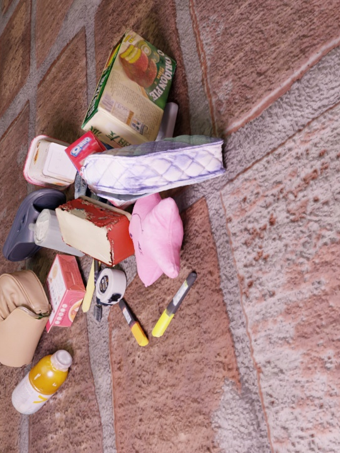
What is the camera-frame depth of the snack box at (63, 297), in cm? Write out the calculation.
Edge pixels: (65, 254), (65, 327)
Physical span across the view ≈ 15.3 cm
Apparent span = 327 - 254 = 73 px
Focal length ≈ 580 px
Depth = focal length · physical span / apparent span = 580 · 15.3 / 73 = 121.6 cm
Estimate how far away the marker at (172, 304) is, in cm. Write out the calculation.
Edge pixels: (194, 270), (155, 336)
Physical span across the view ≈ 12.0 cm
Apparent span = √((194 - 155)² + (336 - 270)²) = 77 px
Depth = focal length · physical span / apparent span = 580 · 12.0 / 77 = 90.4 cm
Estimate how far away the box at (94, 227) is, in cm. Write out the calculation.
Edge pixels: (56, 214), (133, 243)
Physical span across the view ≈ 15.2 cm
Apparent span = √((133 - 56)² + (243 - 214)²) = 82 px
Depth = focal length · physical span / apparent span = 580 · 15.2 / 82 = 107.5 cm
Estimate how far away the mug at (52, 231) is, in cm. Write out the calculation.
Edge pixels: (44, 209), (77, 256)
Physical span across the view ≈ 12.3 cm
Apparent span = √((77 - 44)² + (256 - 209)²) = 57 px
Depth = focal length · physical span / apparent span = 580 · 12.3 / 57 = 125.2 cm
